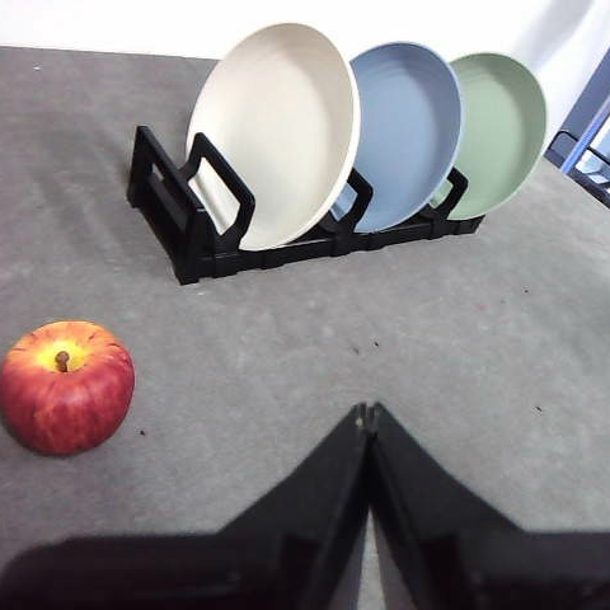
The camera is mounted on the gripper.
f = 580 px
Looking at the rack at pixel [201, 253], would the apple have to come closer to the camera or go farther from it to end up there? Farther
Which way in the image, up or down, should the robot move the rack at pixel [201, 253] to put it at the apple? Down
Find the rack at pixel [201, 253] in the image. Is the apple to the right or left of it? Left
